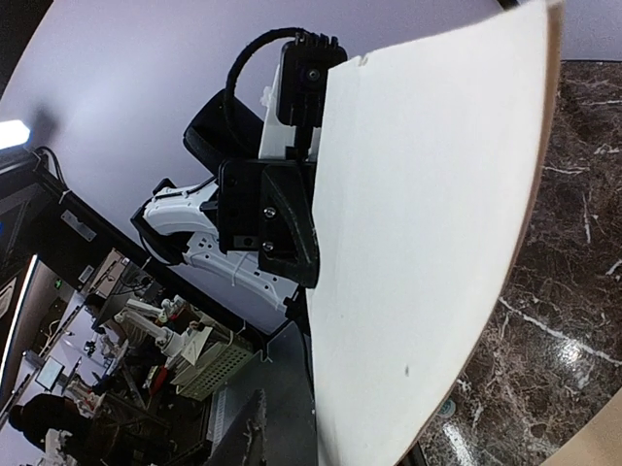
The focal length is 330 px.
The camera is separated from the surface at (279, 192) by 17.8 cm.
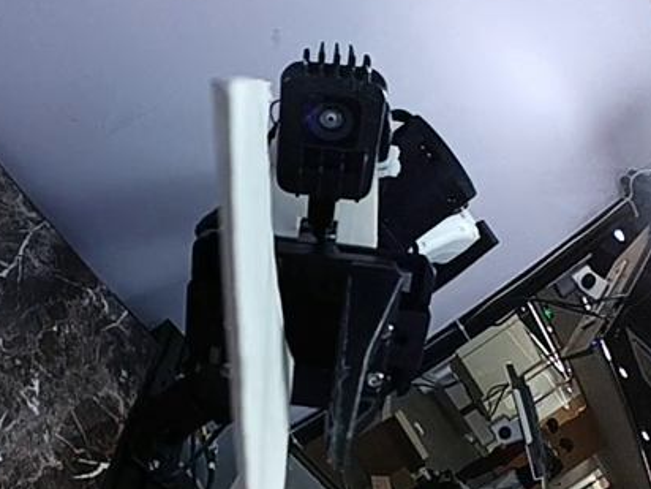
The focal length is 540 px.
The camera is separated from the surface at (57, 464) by 41.9 cm.
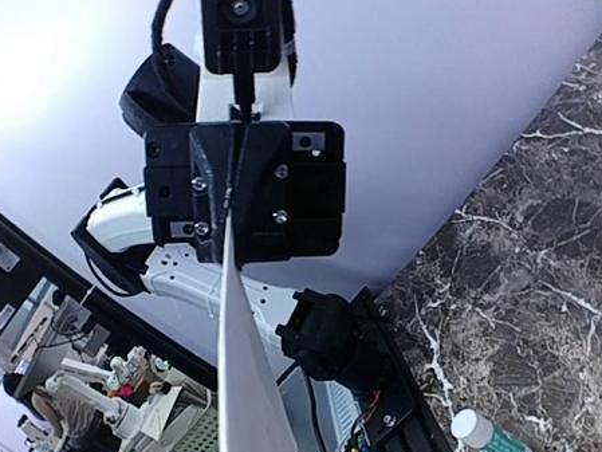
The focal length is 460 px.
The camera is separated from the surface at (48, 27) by 58.9 cm.
